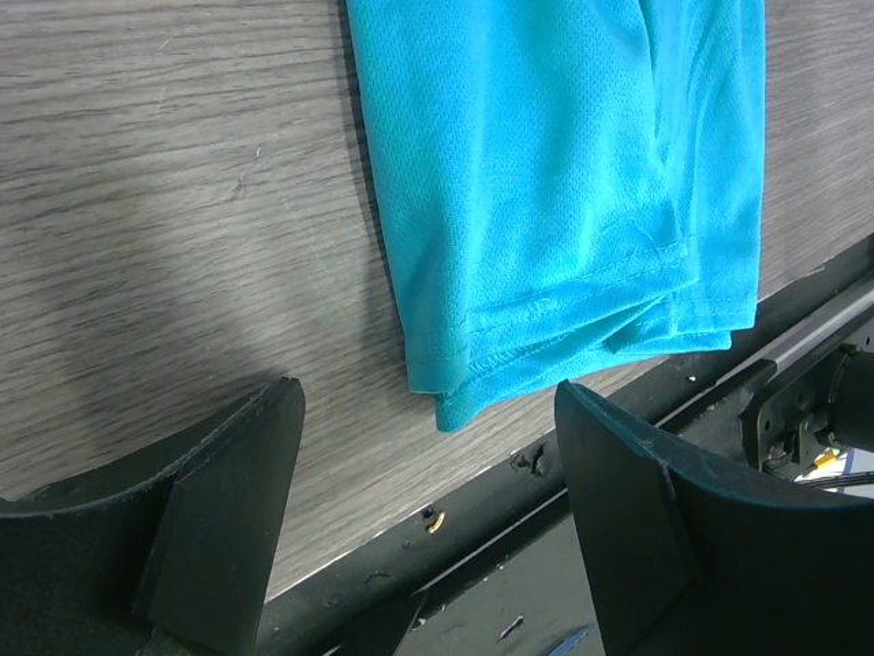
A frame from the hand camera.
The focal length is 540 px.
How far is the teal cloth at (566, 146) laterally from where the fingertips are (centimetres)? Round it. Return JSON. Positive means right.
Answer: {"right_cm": 5}
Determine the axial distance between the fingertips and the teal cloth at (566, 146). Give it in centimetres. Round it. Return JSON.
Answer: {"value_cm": 8}
